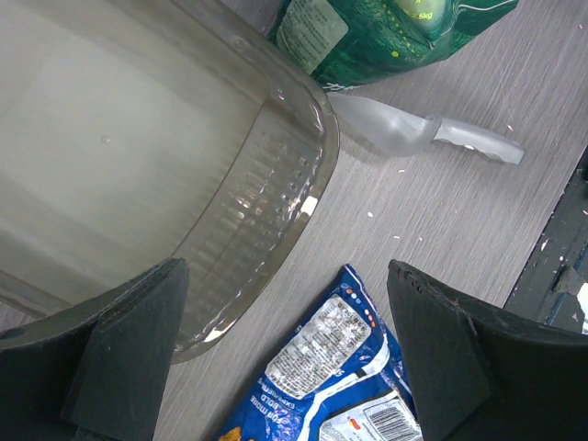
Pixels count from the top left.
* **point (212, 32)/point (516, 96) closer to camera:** point (212, 32)
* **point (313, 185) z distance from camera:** 27.6 cm
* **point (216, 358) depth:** 34.9 cm
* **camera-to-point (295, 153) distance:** 26.9 cm
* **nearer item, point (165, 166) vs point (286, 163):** point (286, 163)
